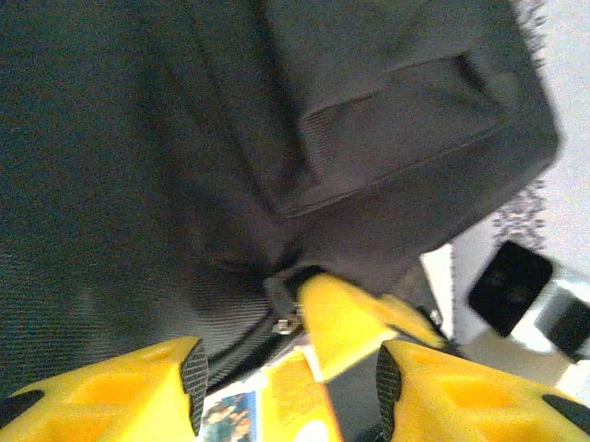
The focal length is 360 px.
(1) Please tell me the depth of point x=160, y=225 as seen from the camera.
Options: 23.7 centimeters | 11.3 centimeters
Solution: 11.3 centimeters
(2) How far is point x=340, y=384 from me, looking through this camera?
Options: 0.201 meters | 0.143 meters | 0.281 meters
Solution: 0.143 meters
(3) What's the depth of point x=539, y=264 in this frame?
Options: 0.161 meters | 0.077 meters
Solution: 0.161 meters
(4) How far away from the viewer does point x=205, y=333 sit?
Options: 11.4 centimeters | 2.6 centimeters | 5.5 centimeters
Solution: 11.4 centimeters
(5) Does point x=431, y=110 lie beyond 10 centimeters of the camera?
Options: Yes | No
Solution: Yes
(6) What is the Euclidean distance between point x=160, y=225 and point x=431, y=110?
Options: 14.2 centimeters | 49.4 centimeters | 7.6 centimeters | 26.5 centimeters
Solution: 14.2 centimeters
